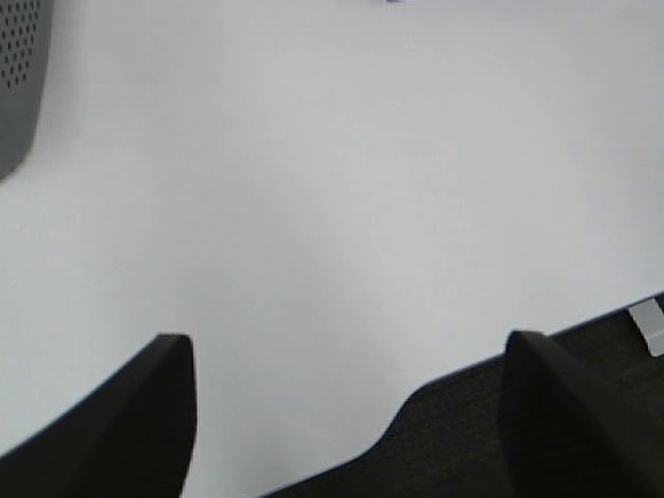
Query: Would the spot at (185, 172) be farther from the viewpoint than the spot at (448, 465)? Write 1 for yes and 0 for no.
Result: 0
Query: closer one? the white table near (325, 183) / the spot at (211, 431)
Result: the spot at (211, 431)
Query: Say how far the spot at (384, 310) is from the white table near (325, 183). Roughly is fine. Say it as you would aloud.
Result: ten centimetres
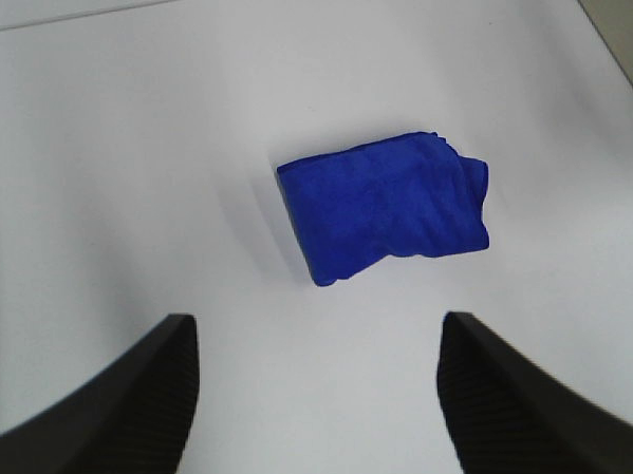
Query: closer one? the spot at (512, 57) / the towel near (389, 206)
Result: the towel near (389, 206)
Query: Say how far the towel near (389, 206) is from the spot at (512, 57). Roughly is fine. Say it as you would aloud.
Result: twenty-five centimetres
